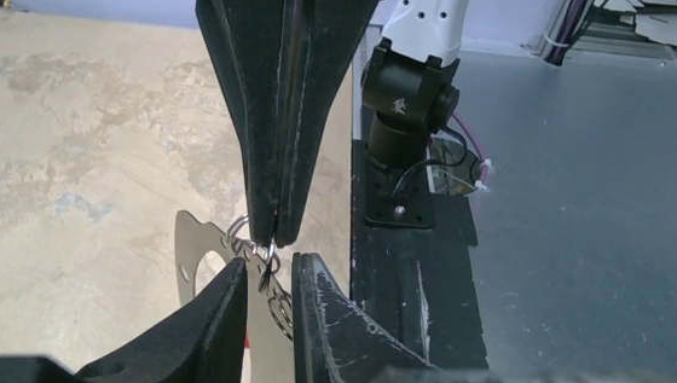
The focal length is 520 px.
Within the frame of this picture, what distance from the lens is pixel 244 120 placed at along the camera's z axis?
121 mm

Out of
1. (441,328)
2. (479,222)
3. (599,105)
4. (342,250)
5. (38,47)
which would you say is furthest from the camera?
(599,105)

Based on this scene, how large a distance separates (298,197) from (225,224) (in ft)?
1.27

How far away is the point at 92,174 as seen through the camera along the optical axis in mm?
521

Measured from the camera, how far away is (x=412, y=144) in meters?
0.54

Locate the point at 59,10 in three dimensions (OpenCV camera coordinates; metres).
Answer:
(-0.438, -0.285, 0.776)

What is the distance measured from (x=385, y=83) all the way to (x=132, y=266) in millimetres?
282

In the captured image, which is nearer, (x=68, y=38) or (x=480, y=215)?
(x=480, y=215)

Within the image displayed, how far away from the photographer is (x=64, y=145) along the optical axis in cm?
54.2

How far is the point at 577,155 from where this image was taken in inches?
25.03

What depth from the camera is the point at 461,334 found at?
1.472 ft

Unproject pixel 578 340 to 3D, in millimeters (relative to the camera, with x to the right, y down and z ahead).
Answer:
(205, 127, 460)

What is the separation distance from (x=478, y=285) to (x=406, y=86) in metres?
0.19

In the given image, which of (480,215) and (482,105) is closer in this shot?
(480,215)

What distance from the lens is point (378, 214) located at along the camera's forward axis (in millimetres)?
523

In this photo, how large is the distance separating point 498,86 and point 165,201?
1.538ft

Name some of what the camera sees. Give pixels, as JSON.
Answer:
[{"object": "flat silvery plate", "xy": [192, 251]}]

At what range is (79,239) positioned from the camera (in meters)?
0.47
